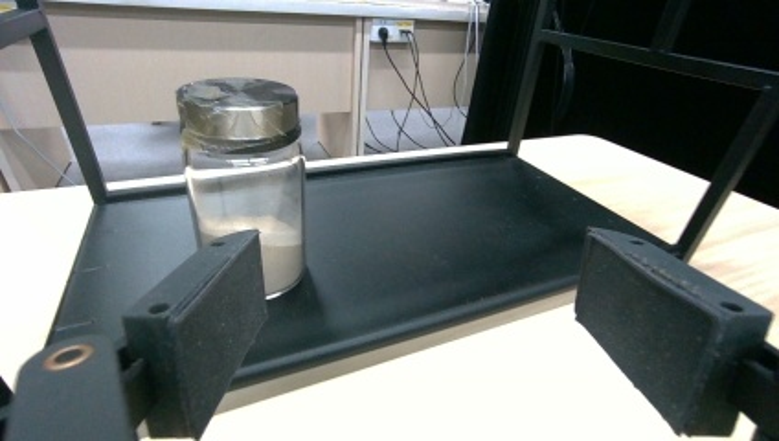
Edge to edge, the metal lid spans 4.8 cm.
Measured from the camera, the metal lid is 16.4 cm away.
